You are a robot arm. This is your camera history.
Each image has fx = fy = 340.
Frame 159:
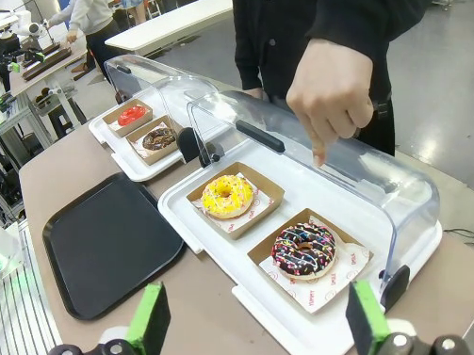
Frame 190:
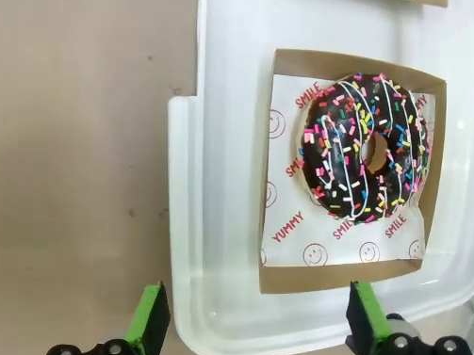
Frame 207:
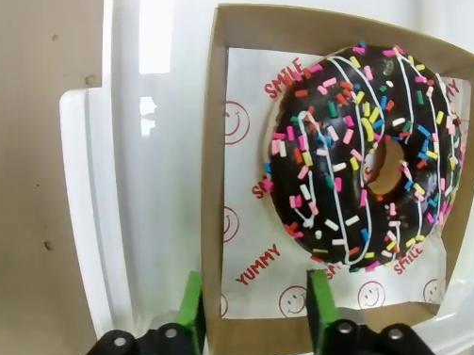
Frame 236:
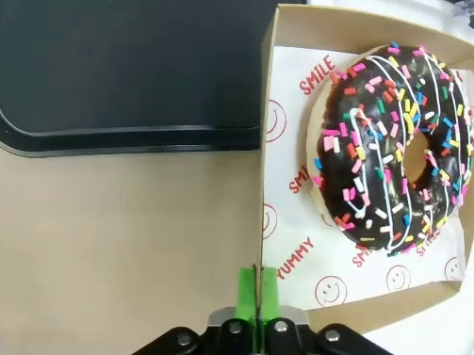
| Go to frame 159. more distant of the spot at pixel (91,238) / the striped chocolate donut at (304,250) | the spot at pixel (91,238) |
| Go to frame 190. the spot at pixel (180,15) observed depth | 8 inches |
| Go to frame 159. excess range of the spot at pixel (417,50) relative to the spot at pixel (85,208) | 76 inches |
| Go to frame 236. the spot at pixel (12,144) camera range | 8 inches |
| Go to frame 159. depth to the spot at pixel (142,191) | 29 inches |
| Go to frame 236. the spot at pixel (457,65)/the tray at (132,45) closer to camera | the spot at pixel (457,65) |
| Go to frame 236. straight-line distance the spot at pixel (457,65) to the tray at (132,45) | 8 inches |
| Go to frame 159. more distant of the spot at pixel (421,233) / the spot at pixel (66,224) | the spot at pixel (66,224) |
